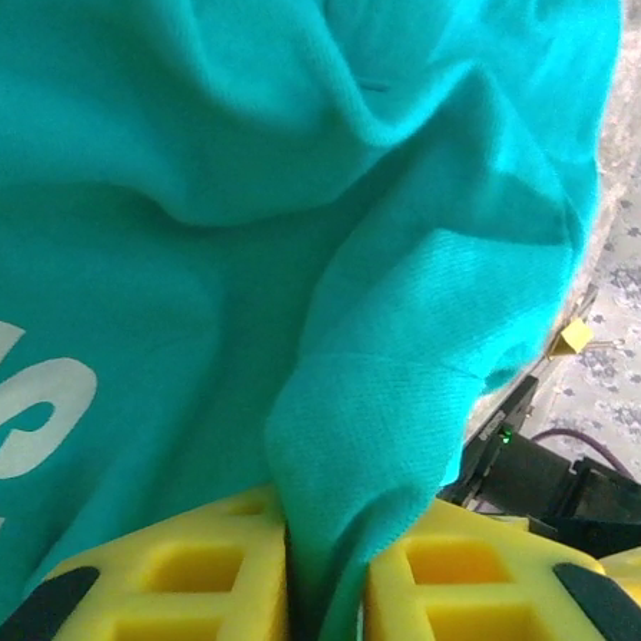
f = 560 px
Input: Determine whether the plain teal soft-cloth t-shirt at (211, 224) is within 7 cm of the end-effector fingertips. Yes or no?
Output: yes
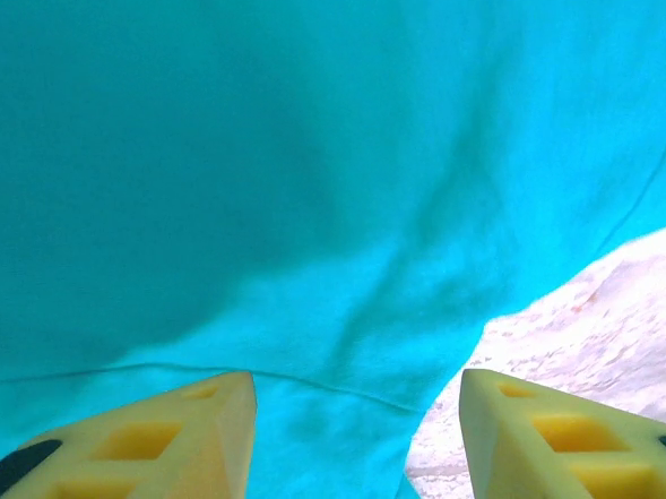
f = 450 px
Input: Determine whether the cloth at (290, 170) is within 4 cm of the end-effector fingertips. Yes or no?
Output: no
